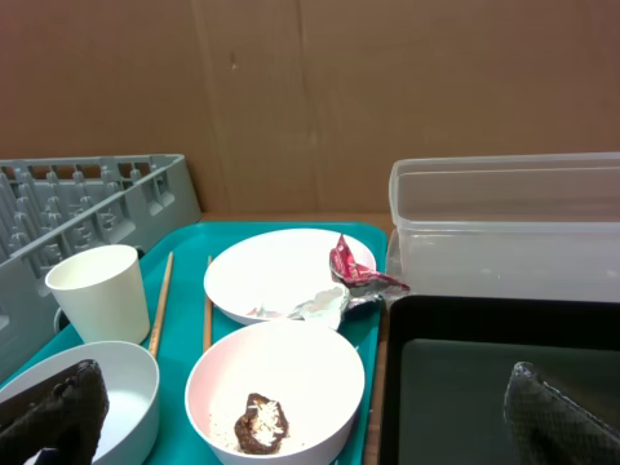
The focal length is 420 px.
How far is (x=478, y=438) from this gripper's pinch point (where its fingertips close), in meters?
0.24

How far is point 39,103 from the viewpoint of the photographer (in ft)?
2.26

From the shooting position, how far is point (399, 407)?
308 mm

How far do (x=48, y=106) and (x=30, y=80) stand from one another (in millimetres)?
46

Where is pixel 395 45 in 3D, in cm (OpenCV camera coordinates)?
(10.7, -23.4, 52.4)

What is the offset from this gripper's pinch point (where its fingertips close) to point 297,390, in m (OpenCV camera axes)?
(-0.008, 0.087, 0.226)

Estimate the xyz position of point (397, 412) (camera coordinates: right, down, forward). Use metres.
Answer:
(0.063, 0.131, 0.305)

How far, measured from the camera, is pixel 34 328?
384 millimetres

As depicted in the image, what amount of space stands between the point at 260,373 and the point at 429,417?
0.13 m

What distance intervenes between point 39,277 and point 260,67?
373 millimetres

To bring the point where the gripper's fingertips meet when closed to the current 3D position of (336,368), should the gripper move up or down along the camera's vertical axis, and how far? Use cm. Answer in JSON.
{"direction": "down", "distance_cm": 6.7}

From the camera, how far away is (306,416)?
11.90 inches

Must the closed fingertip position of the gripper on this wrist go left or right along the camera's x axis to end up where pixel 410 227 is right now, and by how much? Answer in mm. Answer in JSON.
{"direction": "right", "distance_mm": 86}

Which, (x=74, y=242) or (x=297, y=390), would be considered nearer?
(x=297, y=390)

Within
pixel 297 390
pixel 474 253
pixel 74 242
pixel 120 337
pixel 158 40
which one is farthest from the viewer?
pixel 158 40

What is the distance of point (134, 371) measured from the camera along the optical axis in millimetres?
324

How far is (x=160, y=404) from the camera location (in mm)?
328

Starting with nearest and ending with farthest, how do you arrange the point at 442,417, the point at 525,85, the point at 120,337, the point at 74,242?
the point at 442,417
the point at 120,337
the point at 74,242
the point at 525,85

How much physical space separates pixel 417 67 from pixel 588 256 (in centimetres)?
31.3

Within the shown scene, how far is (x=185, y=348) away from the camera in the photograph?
0.39m

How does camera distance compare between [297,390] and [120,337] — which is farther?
[120,337]

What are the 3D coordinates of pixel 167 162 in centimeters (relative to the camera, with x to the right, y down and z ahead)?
(-22.4, -11.0, 65.2)

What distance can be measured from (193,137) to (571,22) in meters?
0.51

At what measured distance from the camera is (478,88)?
1.727 ft

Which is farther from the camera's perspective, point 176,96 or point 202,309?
point 176,96

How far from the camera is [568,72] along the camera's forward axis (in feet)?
1.63

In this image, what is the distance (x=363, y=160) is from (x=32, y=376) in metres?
0.46
